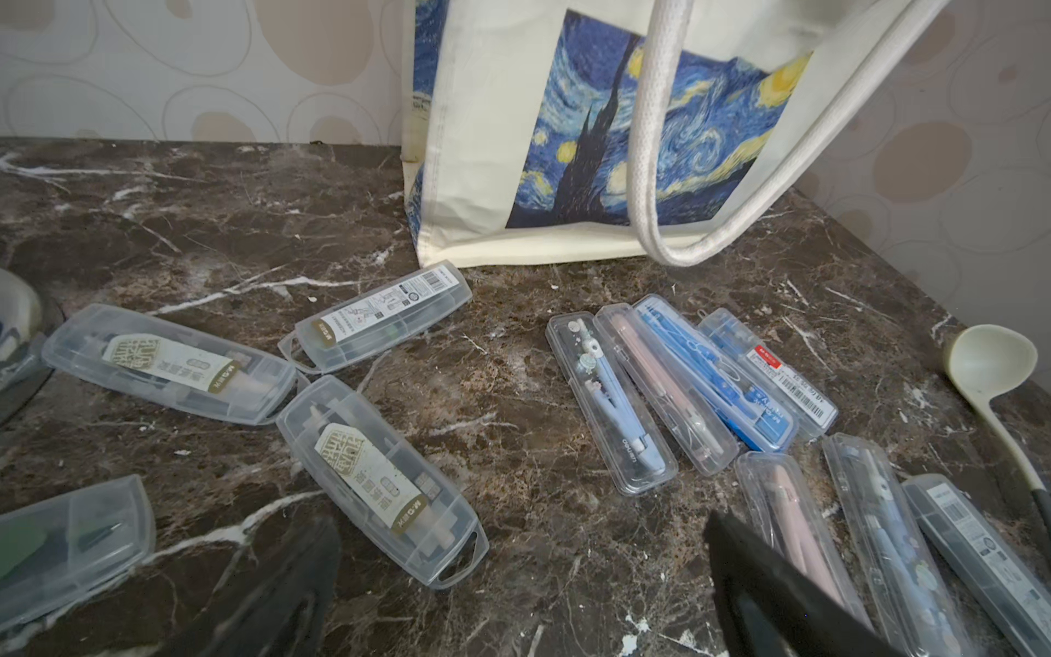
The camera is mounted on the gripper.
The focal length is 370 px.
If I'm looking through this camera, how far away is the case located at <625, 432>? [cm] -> It's 25.7 centimeters away.
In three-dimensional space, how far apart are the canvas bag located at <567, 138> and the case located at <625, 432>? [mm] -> Somewhere around 189 millimeters.
